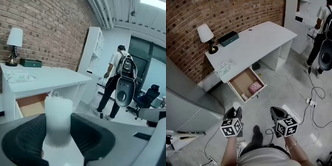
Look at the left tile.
- Estimate the camera's range to the drawer at (x=28, y=105). Use meters. Answer in a sentence.
- It's roughly 0.52 metres from the lens.
- What's the distance from my viewpoint to the spot at (x=99, y=97) in meters? Tell me briefly.
- 3.08 metres from the camera.
- Give me the range from the camera to the spot at (x=87, y=26). Use meters. Answer in a sentence.
- It's 1.90 metres away.
- I want to know how far the spot at (x=66, y=18) is from the camera. Use meters. Tell me briefly.
- Approximately 1.13 metres.
- How much distance separates the camera from the spot at (x=55, y=77) in meters? Tell me briefly.
- 0.75 metres from the camera.
- Work out how far the spot at (x=89, y=94) is from the camera's viewpoint. Use meters. Tell me briefly.
- Estimated at 2.13 metres.
- Estimate depth: the spot at (x=48, y=73). Use meters. Tell me briefly.
- Depth: 0.78 metres.
- What's the depth of the spot at (x=111, y=91) in this frame in meters? Tell me briefly.
- About 1.75 metres from the camera.
